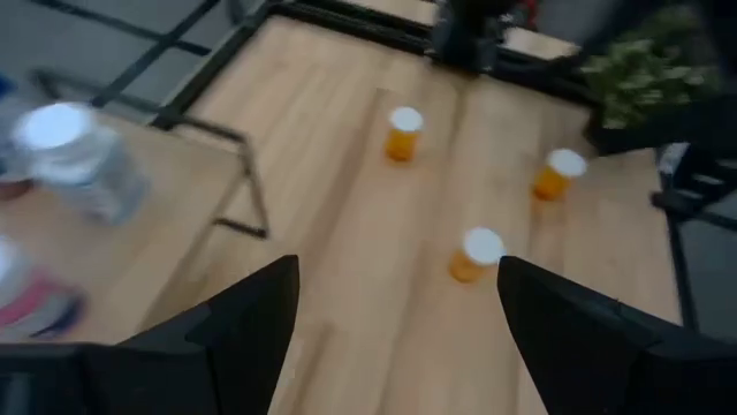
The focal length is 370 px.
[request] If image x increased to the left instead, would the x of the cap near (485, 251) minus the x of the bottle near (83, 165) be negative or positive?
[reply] Negative.
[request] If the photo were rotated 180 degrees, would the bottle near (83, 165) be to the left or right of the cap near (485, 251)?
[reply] Right.
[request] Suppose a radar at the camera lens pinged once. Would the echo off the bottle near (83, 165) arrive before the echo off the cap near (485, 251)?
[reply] Yes.
